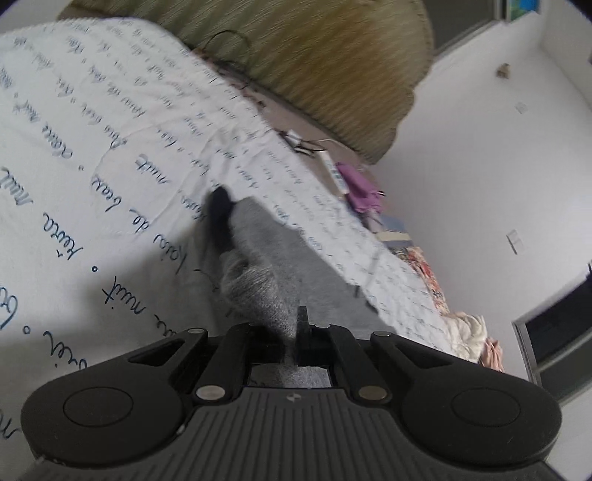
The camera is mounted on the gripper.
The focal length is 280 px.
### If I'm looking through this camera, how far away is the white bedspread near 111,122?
23.0 centimetres

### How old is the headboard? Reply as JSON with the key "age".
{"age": "can't tell from the photo"}

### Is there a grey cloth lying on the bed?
Yes, a grey cloth is lying on the bed.

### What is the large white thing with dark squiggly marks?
A patterned bedsheet

